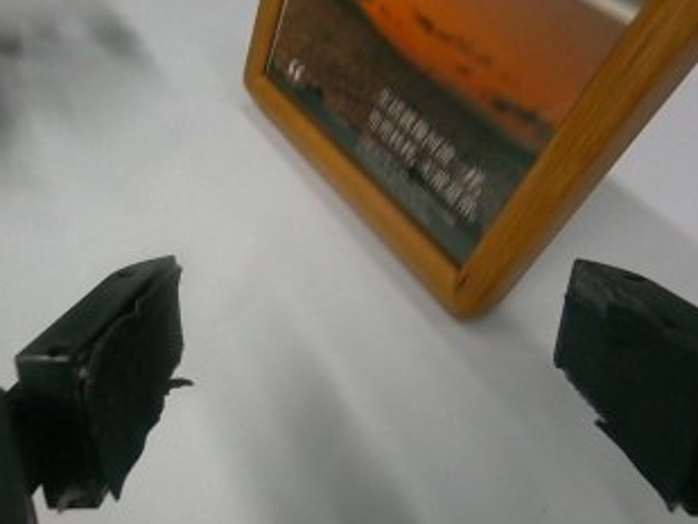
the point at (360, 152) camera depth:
20.4 centimetres
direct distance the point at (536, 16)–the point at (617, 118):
3.9 centimetres
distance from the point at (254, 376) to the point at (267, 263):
4.9 centimetres
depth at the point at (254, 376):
17.5 centimetres
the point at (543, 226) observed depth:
15.7 centimetres
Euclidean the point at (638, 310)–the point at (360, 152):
14.3 centimetres
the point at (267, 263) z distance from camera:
20.3 centimetres
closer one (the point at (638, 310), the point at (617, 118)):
the point at (638, 310)
